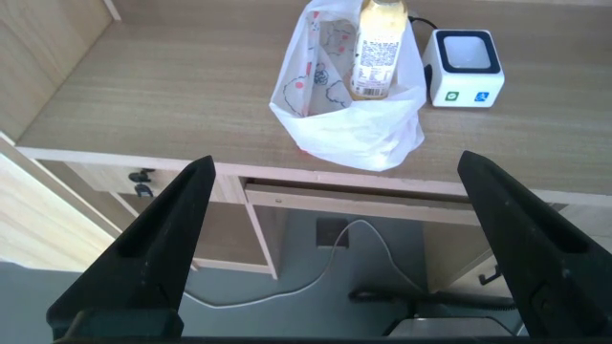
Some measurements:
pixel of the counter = (143, 105)
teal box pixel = teal box not visible
